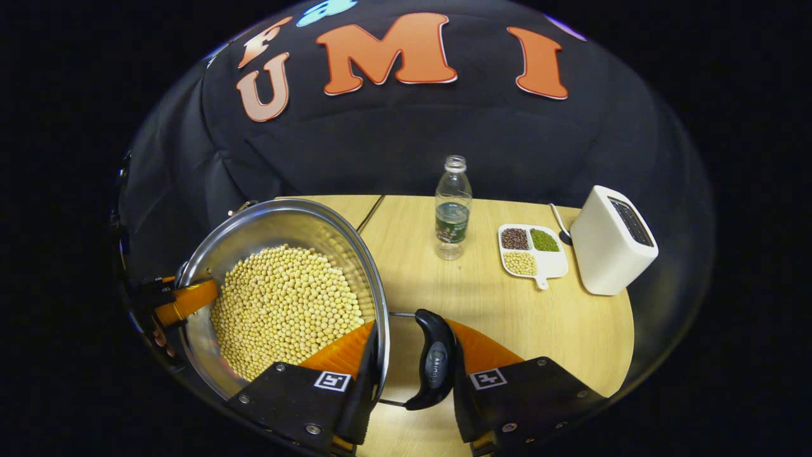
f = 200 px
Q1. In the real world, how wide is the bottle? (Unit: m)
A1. 0.055 metres.

